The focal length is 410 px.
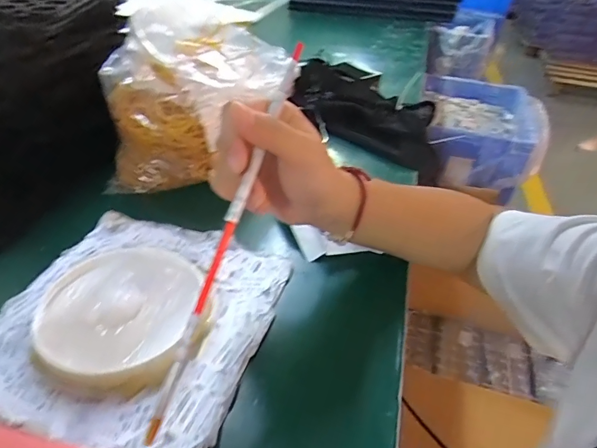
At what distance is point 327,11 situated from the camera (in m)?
1.23

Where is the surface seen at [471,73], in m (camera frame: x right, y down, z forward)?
(0.967, -0.841, 2.300)

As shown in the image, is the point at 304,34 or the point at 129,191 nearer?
the point at 129,191

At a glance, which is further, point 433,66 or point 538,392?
point 433,66

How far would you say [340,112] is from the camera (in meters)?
0.57

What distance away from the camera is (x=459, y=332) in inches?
35.77

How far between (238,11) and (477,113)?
952 mm

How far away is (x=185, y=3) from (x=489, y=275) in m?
1.34

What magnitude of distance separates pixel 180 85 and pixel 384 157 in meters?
0.28

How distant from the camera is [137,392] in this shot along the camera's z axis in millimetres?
271

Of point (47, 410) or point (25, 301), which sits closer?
point (47, 410)

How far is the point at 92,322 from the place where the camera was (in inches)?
11.78

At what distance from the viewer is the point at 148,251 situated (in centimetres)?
35.3

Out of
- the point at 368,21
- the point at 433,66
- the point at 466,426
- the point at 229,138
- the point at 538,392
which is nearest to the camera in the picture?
the point at 229,138

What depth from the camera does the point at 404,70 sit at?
2.695ft

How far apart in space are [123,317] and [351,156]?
0.36 m

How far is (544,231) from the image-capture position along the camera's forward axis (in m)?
0.34

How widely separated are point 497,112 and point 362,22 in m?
0.71

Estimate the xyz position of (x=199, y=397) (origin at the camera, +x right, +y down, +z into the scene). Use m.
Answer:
(-0.065, 0.115, 0.271)

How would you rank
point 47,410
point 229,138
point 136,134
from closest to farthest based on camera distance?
point 229,138 → point 47,410 → point 136,134

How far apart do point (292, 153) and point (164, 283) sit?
165 mm

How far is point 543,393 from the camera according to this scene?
792mm

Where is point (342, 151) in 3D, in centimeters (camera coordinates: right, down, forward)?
(6.0, -9.8, 56.0)
